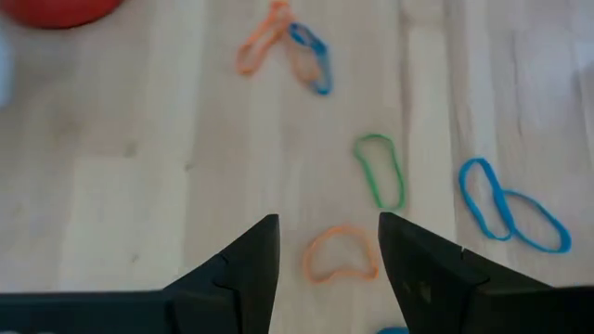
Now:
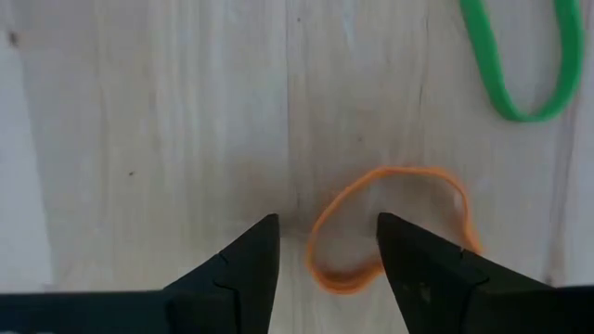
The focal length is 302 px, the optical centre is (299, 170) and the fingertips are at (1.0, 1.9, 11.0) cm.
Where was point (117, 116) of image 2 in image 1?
[224, 204]
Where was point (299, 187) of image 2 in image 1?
[300, 239]
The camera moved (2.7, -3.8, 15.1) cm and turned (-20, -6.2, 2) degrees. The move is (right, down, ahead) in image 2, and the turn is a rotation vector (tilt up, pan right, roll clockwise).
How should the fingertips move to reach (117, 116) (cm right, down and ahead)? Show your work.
Same point in image 1: (224, 204)
Lens distortion: small
Without the rotation = (224, 204) rotated by (20, 6.2, -2) degrees = (256, 99)
Disparity in x = 256 - 117 = 139 px
Pixels from centre = 256 - 299 = -43 px
Depth = (focal length · move right - pixels from centre · move ahead) / disparity = (302 · 2.7 - (-43) · 15.1) / 139 = (815.4 - (-649.3)) / 139 = 1464.7 / 139 = 10.5 cm
Right of the camera = (x - centre x) · depth / focal length = (117 - 299) · 10.5 / 302 = -6.3 cm
Down from the camera = (y - centre y) · depth / focal length = (116 - 170) · 10.5 / 302 = -1.9 cm
From the fingertips = (right, down, depth) - fingertips = (-6.3, -1.9, 10.5) - (1.0, 1.9, 11.0) = (-7.3, -3.8, -0.5) cm
Would the fingertips close on that exact spot? no
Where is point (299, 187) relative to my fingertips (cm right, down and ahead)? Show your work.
Same point in image 1: (300, 239)
Lens distortion: small
Without the rotation = (300, 239) rotated by (20, 6.2, -2) degrees = (333, 132)
Disparity in y = 132 - 187 = -55 px
Pixels from centre = 132 - 170 = -38 px
Depth = (focal length · move down - pixels from centre · move ahead) / disparity = (302 · (-3.8) - (-38) · 15.1) / (-55) = (-1147.6 - (-573.8)) / (-55) = -573.8 / (-55) = 10.4 cm
Right of the camera = (x - centre x) · depth / focal length = (299 - 299) · 10.4 / 302 = 0.0 cm
Down from the camera = (y - centre y) · depth / focal length = (187 - 170) · 10.4 / 302 = 0.6 cm
From the fingertips = (right, down, depth) - fingertips = (0.0, 0.6, 10.4) - (1.0, 1.9, 11.0) = (-1.0, -1.3, -0.6) cm
Would the fingertips close on that exact spot? maybe
